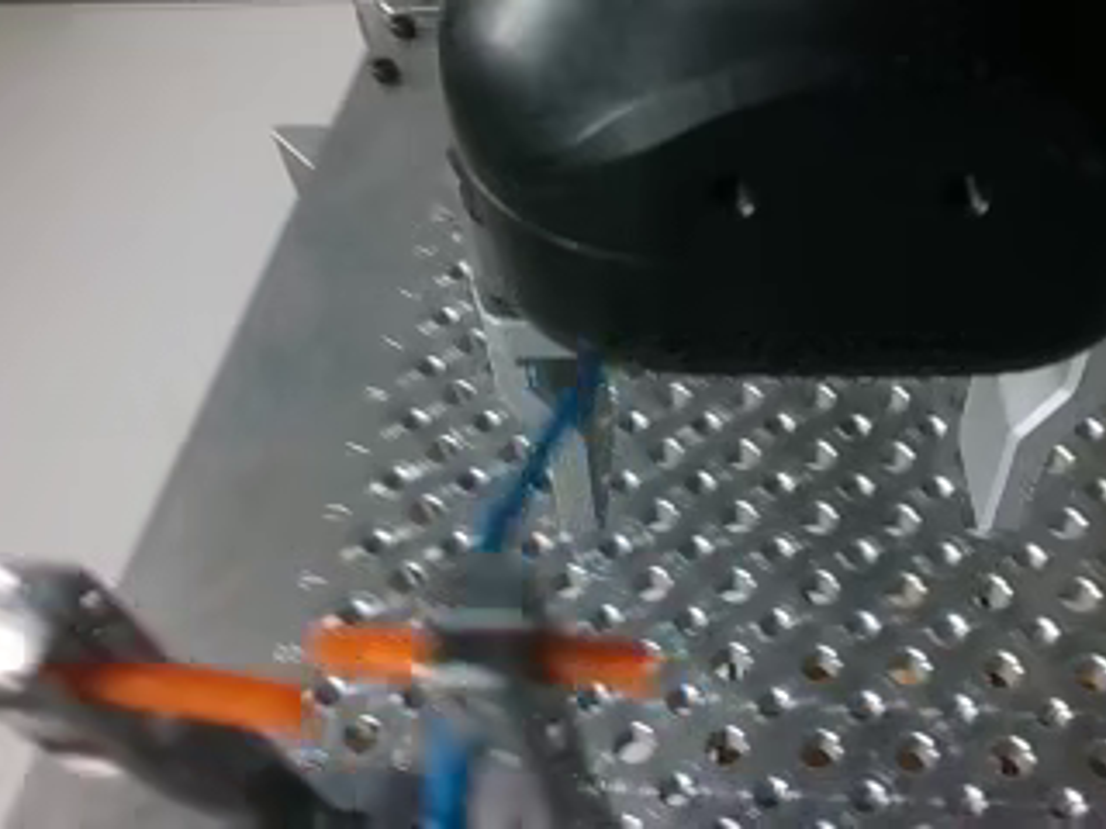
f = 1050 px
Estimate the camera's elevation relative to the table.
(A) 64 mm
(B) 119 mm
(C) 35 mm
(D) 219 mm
D

